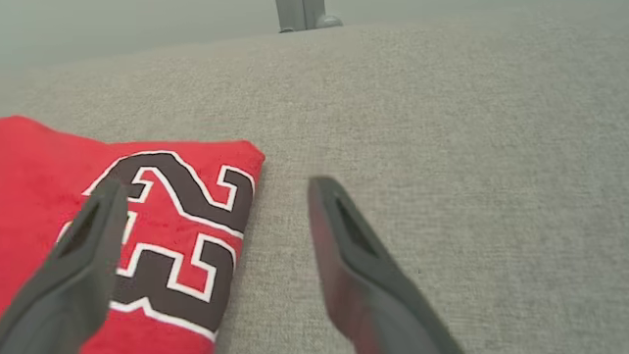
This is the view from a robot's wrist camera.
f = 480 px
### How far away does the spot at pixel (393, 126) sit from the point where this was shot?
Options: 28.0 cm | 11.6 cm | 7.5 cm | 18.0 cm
28.0 cm

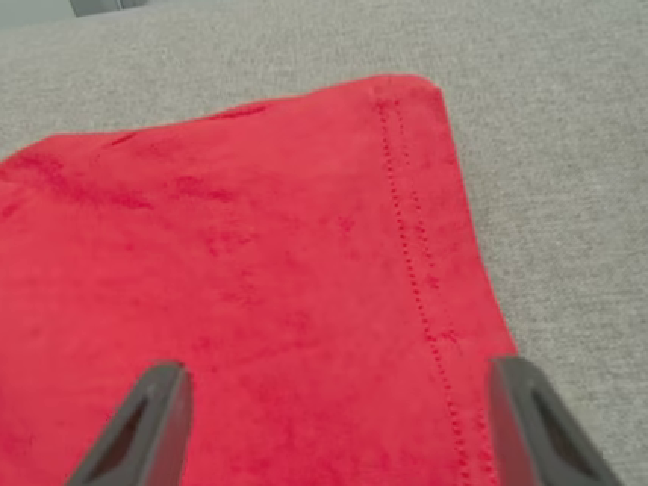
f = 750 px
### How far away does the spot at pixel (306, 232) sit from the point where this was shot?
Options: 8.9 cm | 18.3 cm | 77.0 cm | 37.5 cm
18.3 cm

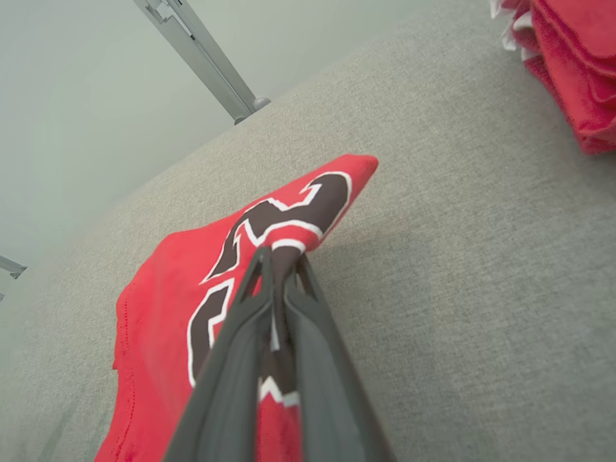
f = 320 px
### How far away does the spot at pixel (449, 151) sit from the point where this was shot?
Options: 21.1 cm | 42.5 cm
21.1 cm

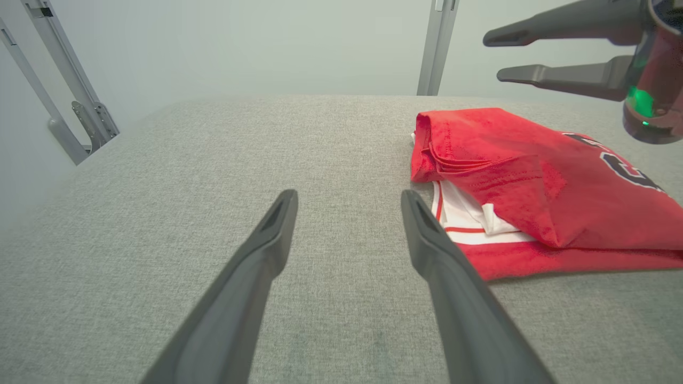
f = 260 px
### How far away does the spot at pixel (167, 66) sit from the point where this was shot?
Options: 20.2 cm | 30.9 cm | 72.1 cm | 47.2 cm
72.1 cm

